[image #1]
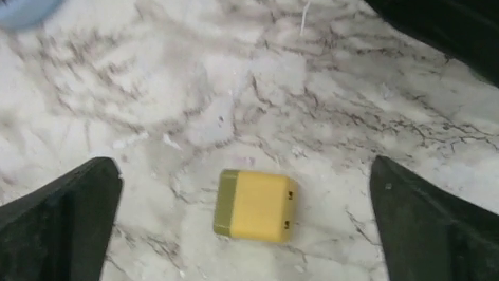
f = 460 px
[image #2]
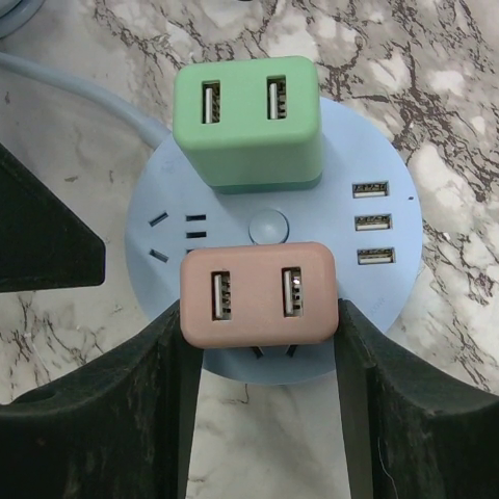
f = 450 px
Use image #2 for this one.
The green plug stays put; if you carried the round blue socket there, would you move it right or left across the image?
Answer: left
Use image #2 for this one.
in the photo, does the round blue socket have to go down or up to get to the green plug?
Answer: up
